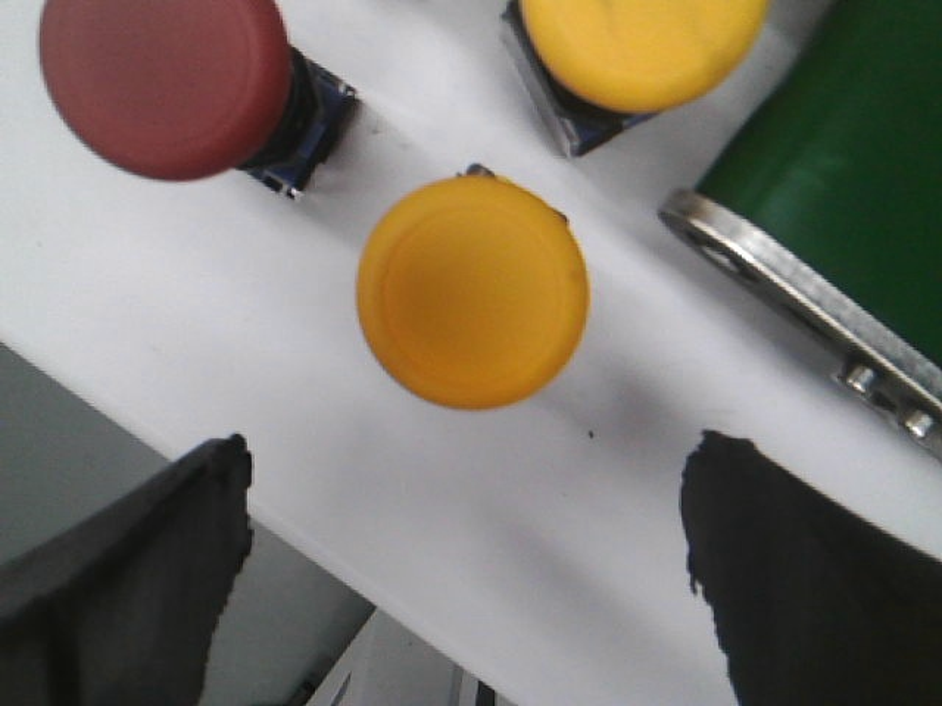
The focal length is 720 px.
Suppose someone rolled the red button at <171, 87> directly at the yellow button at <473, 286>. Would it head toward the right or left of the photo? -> right
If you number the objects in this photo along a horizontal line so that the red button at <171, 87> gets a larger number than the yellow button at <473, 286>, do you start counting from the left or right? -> right
